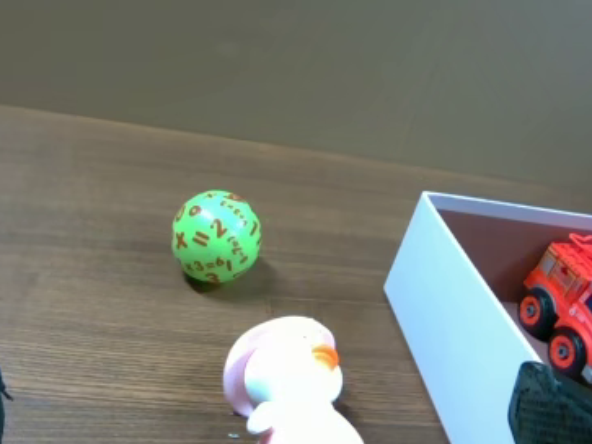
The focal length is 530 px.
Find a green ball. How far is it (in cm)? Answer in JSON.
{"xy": [217, 230], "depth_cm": 35.2}
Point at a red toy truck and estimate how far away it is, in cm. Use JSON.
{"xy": [591, 310], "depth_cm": 36.2}
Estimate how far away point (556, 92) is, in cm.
62.6
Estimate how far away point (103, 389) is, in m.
0.29
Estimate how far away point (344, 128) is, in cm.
62.5
